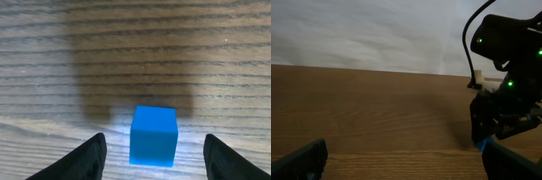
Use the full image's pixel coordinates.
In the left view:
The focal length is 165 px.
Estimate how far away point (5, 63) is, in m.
0.107
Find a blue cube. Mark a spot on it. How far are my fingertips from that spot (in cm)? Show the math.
Where the fingertips would meet: at (155, 141), depth ≈ 9.9 cm
Blue cube: at (153, 135), depth ≈ 9.1 cm
Forward = object depth - fingertip depth = 9.1 - 9.9 = -0.8 cm
Right of the fingertips ≈ -0.1 cm
Down from the fingertips ≈ -0.6 cm
Straight-line distance = √(forward² + right² + down²) = √((-0.8)² + (-0.1)² + (-0.6)²) = 1.0 cm
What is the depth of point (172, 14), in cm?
9.5
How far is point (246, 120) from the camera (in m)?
0.117
